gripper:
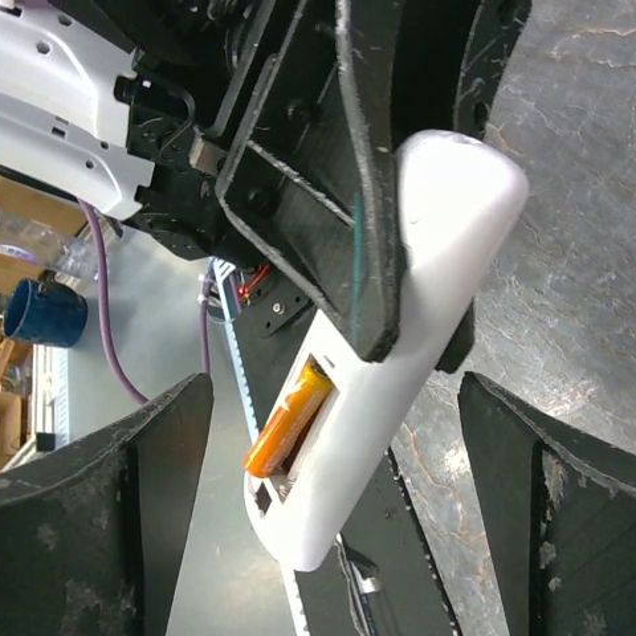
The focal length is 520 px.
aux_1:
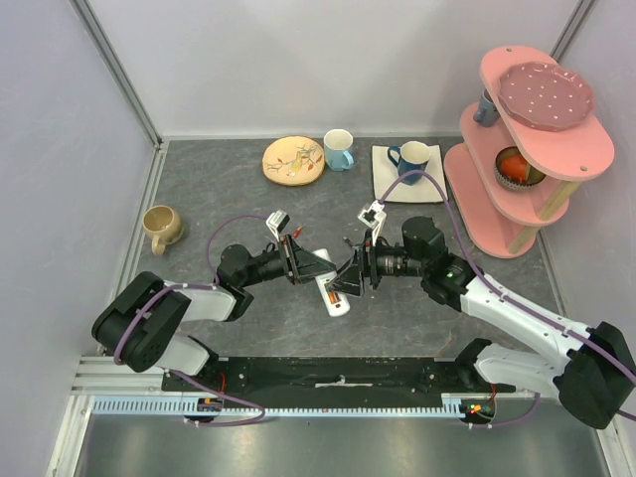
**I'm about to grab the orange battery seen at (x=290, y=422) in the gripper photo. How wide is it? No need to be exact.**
approximately 11 mm

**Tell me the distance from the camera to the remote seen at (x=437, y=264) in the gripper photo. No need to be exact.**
approximately 126 mm

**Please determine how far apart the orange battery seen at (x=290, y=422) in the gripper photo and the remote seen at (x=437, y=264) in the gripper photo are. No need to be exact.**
approximately 69 mm

